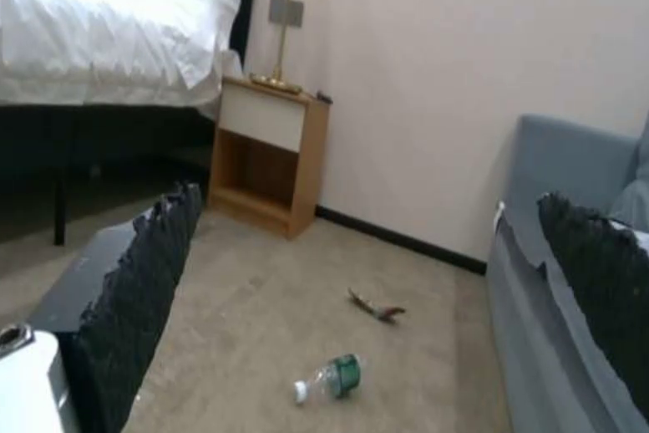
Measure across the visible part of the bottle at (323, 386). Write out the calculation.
Real size ≈ 15.3 cm
Endpoints: (297, 403), (360, 365)
Size in pixels = √((360 - 297)² + (403 - 365)²) = 74 px
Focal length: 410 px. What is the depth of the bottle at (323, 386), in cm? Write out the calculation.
Depth = focal length × real size / size in pixels = 410 × 15.3 / 74 = 84.8 cm
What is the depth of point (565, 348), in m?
0.644
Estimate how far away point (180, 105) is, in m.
1.459
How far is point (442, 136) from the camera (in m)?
1.850
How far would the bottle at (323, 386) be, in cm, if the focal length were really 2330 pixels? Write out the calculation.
Depth = focal length × real size / size in pixels = 2330 × 15.3 / 74 = 481.7 cm
